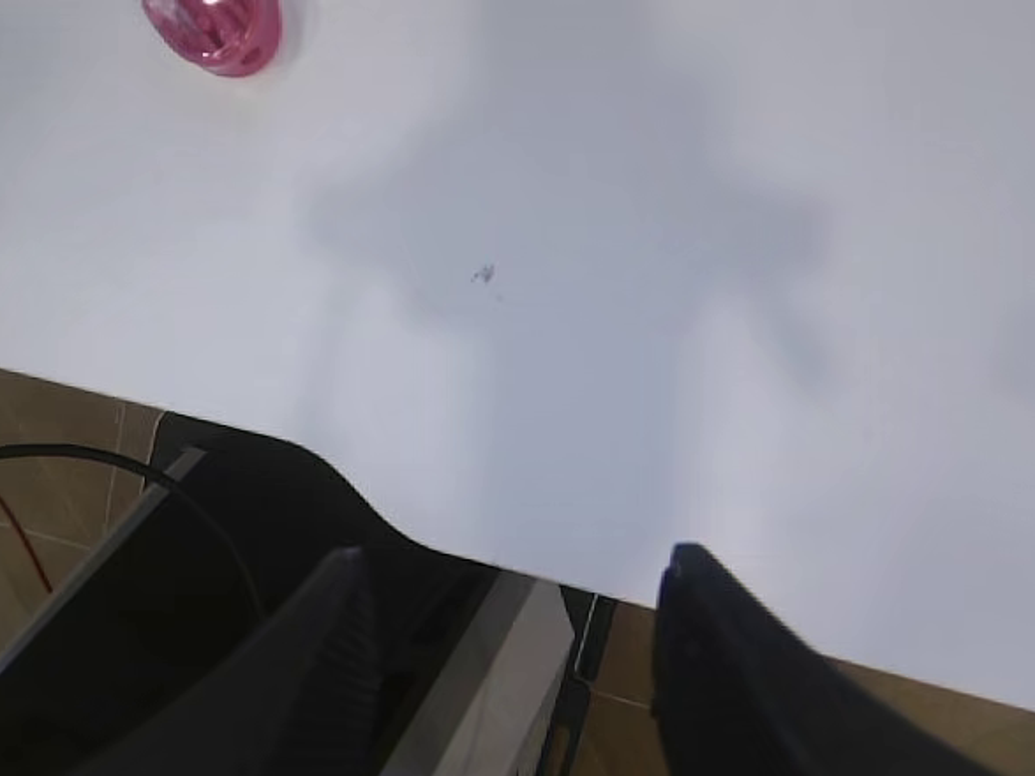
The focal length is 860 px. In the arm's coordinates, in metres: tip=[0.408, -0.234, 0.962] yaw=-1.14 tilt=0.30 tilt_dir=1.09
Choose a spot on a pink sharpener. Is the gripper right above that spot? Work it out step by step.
Pink sharpener: at (215, 30)
Where the gripper would land: (594, 369)
Error right in the image ≈ -0.122 m
Error up in the image ≈ 0.108 m
Image right, in the arm's axes = (cos(yaw), sin(yaw)) = (cos(-1.14), sin(-1.14)) = (0.418, -0.909)
Image up, in the arm's axes = (-sin(yaw), cos(yaw)) = (0.909, 0.418)
Move = error right × image right + error up × image up = -0.122 × (0.418, -0.909) + 0.108 × (0.909, 0.418) = (0.047, 0.156) m
New position = tip + move = (0.408, -0.234) + (0.047, 0.156) = (0.455, -0.078) m
Length of the move = √(0.047² + 0.156²) = 0.163 m
Lined up (within 0.02 m)? 0.163 ≥ 0.02, so no
